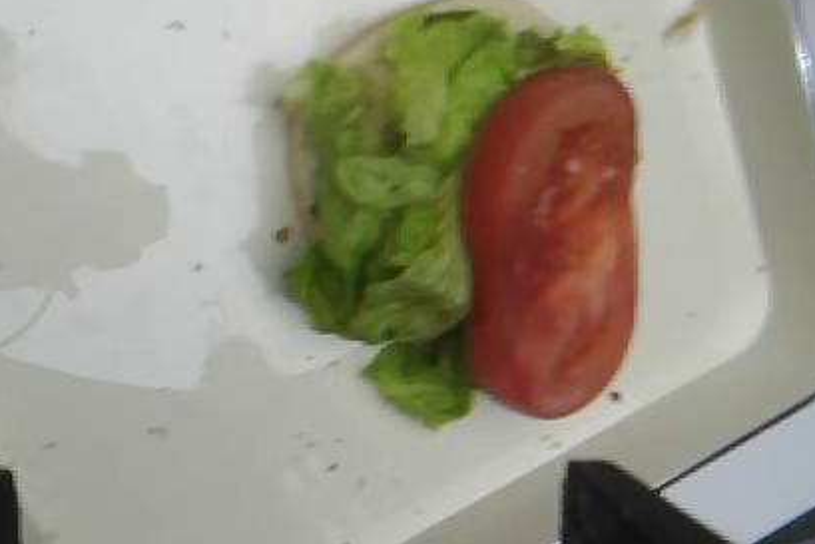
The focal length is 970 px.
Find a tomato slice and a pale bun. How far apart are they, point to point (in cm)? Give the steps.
Tomato slice: at (550, 236), depth ≈ 23.8 cm
Pale bun: at (515, 10), depth ≈ 24.9 cm
Offset in the image plane ≈ 5.8 cm
Depth offset = 24.9 − 23.8 = 1.1 cm
Total distance = √(offset in the image plane² + depth offset²) = √(5.8² + 1.1²) = 5.9 cm
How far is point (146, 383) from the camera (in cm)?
25.4
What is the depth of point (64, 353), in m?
0.245
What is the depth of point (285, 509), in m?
0.275
